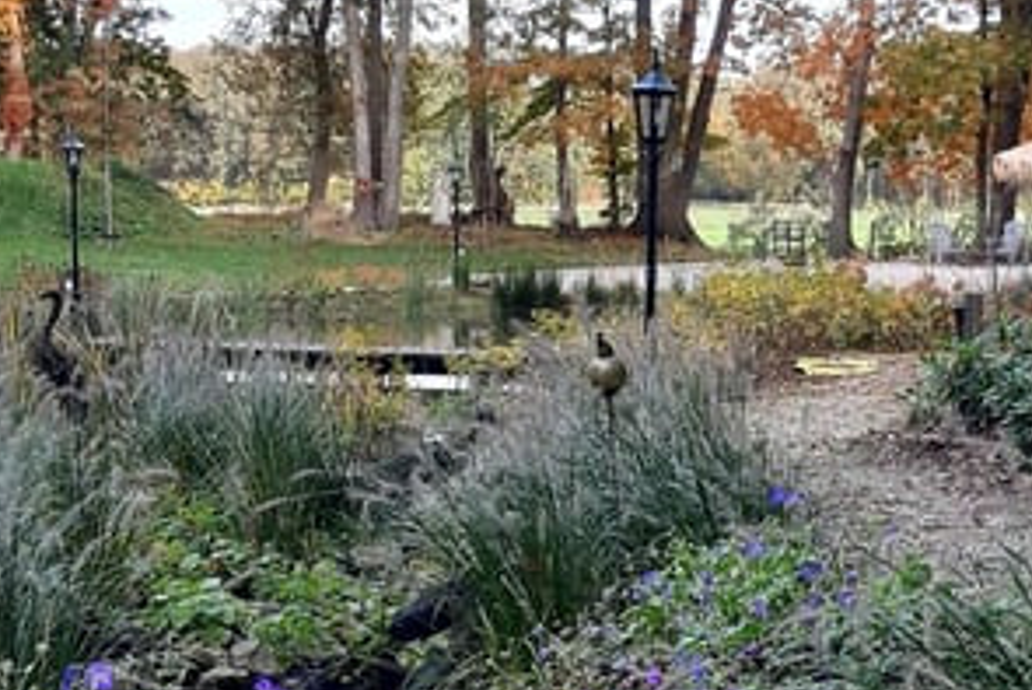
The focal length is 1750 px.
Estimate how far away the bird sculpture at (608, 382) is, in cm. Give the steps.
Opposite edges: (598, 330), (610, 422)
Actual size: about 30.2 cm
Apparent size = sqrt((610 - 598)^2 + (422 - 330)^2) = 93 px
Distance from the camera = focal length * actual size / apparent size = 1750 * 30.2 / 93 = 568.3 cm
